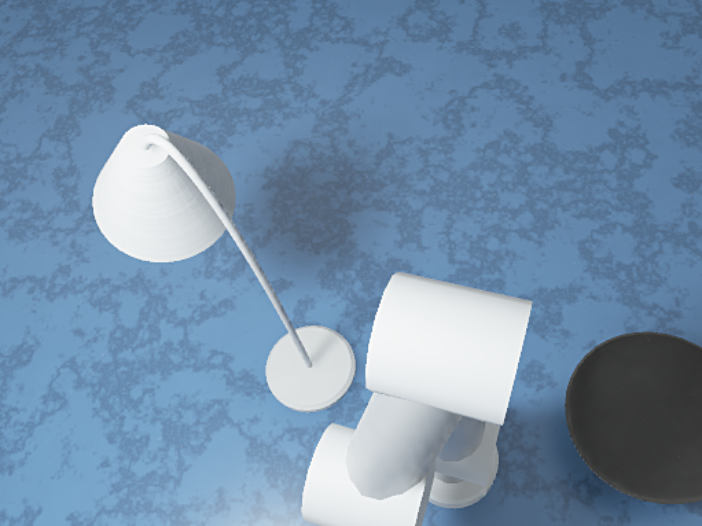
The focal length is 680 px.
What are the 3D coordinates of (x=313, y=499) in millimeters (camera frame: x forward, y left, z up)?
(504, 28, -181)

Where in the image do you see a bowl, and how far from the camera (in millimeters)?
(658, 418), 787 millimeters

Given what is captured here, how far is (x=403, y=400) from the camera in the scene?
43.5 cm

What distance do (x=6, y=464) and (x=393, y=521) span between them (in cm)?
61.5

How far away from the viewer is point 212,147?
1.09 m

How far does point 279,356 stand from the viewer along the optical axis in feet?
2.87

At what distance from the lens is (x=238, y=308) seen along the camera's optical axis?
3.079ft

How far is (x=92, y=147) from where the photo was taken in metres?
1.12

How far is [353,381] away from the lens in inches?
33.99

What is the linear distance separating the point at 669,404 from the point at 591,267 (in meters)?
0.21

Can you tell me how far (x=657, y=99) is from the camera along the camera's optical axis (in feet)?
3.37

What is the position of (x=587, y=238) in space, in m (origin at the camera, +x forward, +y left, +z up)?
(0.925, -0.323, 0.033)

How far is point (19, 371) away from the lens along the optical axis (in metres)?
0.93

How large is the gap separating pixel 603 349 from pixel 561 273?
14.4 centimetres
